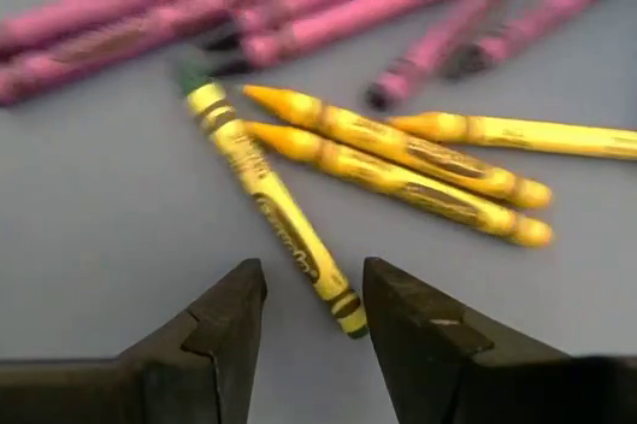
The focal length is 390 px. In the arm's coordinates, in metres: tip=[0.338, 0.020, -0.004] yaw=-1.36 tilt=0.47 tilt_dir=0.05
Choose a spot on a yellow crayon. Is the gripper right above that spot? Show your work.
Yellow crayon: at (301, 109)
Going straight down, the gripper lands at: (308, 281)
Error right in the picture ~ -0.003 m
Error up in the picture ~ 0.048 m
Picture right, in the arm's axes = (cos(yaw), sin(yaw)) = (cos(-1.36), sin(-1.36)) = (0.209, -0.978)
Picture up, in the arm's axes = (-sin(yaw), cos(yaw)) = (0.978, 0.209)
Move = error right * picture right + error up * picture up = -0.003 * (0.209, -0.978) + 0.048 * (0.978, 0.209) = (0.046, 0.013) m
New position = tip + move = (0.338, 0.020) + (0.046, 0.013) = (0.384, 0.033) m
Length of the move = sqrt(0.046**2 + 0.013**2) = 0.048 m
Lined up (within 0.02 m)? 0.048 >= 0.02, so no
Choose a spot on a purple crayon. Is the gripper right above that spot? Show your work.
Purple crayon: at (413, 66)
Going straight down, the gripper lands at: (308, 281)
Error right in the picture ~ 0.031 m
Error up in the picture ~ 0.062 m
Picture right, in the arm's axes = (cos(yaw), sin(yaw)) = (cos(-1.36), sin(-1.36)) = (0.209, -0.978)
Picture up, in the arm's axes = (-sin(yaw), cos(yaw)) = (0.978, 0.209)
Move = error right * picture right + error up * picture up = 0.031 * (0.209, -0.978) + 0.062 * (0.978, 0.209) = (0.067, -0.017) m
New position = tip + move = (0.338, 0.020) + (0.067, -0.017) = (0.405, 0.003) m
Length of the move = sqrt(0.067**2 + (-0.017)**2) = 0.069 m
Lined up (within 0.02 m)? 0.069 >= 0.02, so no
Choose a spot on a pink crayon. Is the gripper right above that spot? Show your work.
Pink crayon: at (41, 70)
Going straight down, the gripper lands at: (308, 281)
Error right in the picture ~ -0.070 m
Error up in the picture ~ 0.054 m
Picture right, in the arm's axes = (cos(yaw), sin(yaw)) = (cos(-1.36), sin(-1.36)) = (0.209, -0.978)
Picture up, in the arm's axes = (-sin(yaw), cos(yaw)) = (0.978, 0.209)
Move = error right * picture right + error up * picture up = -0.070 * (0.209, -0.978) + 0.054 * (0.978, 0.209) = (0.038, 0.080) m
New position = tip + move = (0.338, 0.020) + (0.038, 0.080) = (0.376, 0.100) m
Length of the move = sqrt(0.038**2 + 0.080**2) = 0.089 m
Lined up (within 0.02 m)? 0.089 >= 0.02, so no
